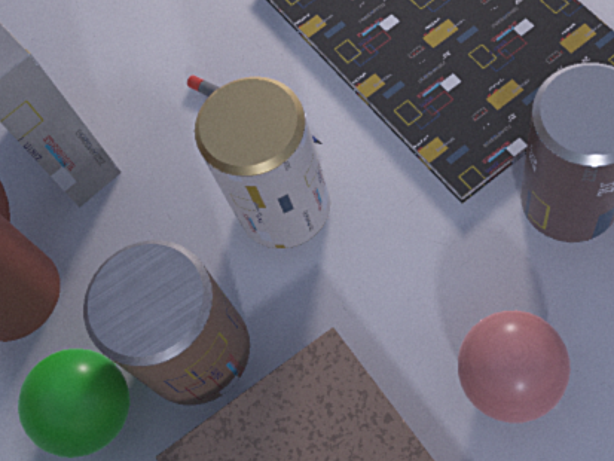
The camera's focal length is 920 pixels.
<question>Give the depth of the can at pixel (263, 161) relative to the camera. Give it in meters.</question>
<answer>0.528 metres.</answer>
<question>Which is the far one, point (274, 152) or point (26, 14)?</question>
<answer>Point (26, 14).</answer>
<question>Report the depth value at the book at pixel (437, 26). Give it in meters.</question>
<answer>0.676 metres.</answer>
